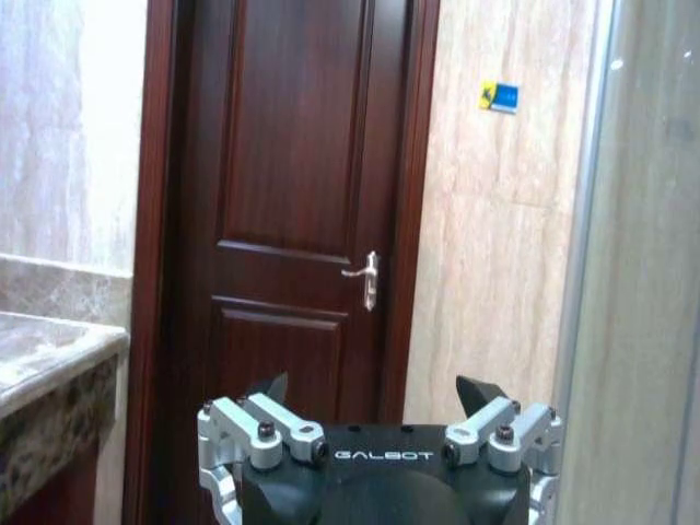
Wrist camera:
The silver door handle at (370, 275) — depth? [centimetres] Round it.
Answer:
117 centimetres
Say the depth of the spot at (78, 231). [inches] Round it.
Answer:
40 inches
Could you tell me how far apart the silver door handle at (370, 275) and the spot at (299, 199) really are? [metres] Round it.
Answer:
0.30 metres
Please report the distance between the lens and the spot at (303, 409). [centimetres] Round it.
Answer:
118 centimetres
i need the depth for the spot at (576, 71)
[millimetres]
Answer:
1131 millimetres
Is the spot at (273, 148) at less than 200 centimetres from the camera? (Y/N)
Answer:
Y
